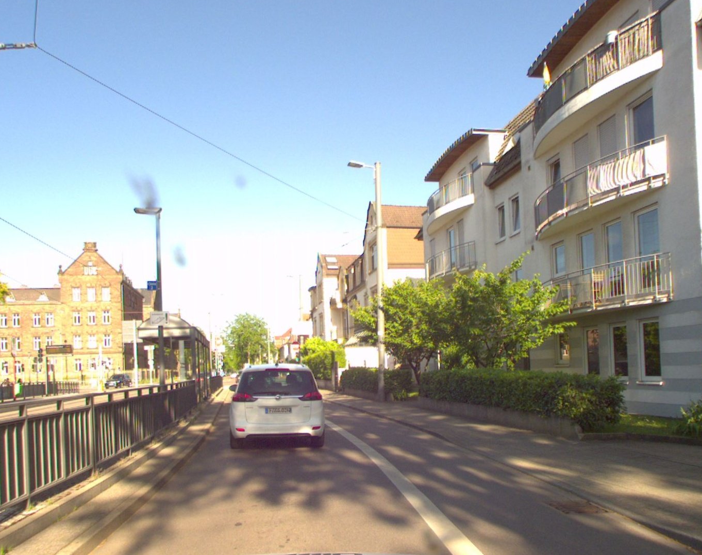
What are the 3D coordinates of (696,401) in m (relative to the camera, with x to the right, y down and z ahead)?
(7.74, 2.81, 11.61)

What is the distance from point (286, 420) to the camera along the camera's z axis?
8516mm

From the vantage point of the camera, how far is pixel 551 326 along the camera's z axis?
14.6m

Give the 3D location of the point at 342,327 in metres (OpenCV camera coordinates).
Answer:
(-1.07, 5.23, 52.43)

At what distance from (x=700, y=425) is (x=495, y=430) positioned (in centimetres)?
371

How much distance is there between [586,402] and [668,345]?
4.70 metres

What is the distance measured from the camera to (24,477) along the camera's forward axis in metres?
4.00

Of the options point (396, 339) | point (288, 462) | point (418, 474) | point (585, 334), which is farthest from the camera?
point (396, 339)

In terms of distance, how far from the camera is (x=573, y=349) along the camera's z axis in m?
15.8

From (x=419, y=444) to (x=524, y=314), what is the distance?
669 cm

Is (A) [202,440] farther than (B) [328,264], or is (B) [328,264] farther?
(B) [328,264]

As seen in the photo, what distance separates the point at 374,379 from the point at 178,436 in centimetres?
1260

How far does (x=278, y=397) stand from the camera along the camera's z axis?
824 cm

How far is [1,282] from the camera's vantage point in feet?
133

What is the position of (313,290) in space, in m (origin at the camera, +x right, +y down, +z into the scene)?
(-4.89, 1.70, 61.47)

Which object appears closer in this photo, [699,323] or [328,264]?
[699,323]

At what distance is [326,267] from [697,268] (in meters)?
43.4

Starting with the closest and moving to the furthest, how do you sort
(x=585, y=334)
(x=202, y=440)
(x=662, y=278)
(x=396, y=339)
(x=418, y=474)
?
(x=418, y=474) → (x=202, y=440) → (x=662, y=278) → (x=585, y=334) → (x=396, y=339)

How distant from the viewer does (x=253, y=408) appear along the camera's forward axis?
27.8ft

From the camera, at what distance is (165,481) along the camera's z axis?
6236 mm

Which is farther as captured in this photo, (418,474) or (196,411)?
(196,411)

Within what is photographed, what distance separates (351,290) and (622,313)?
3597 cm

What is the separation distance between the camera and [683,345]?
12.1 m
